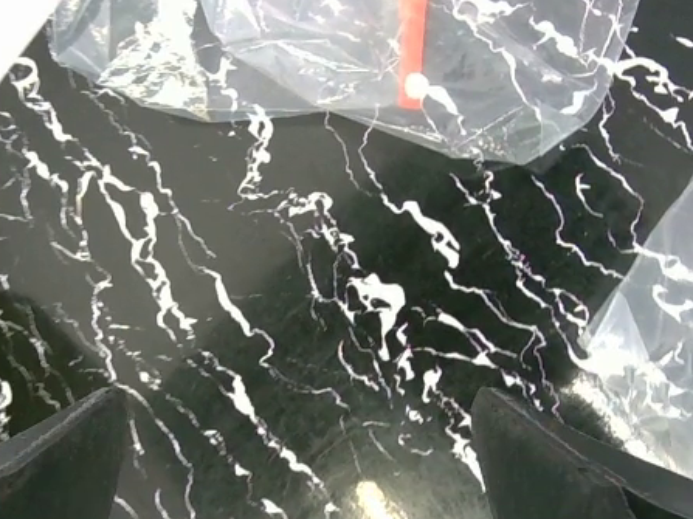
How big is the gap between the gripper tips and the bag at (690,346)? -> About 284 mm
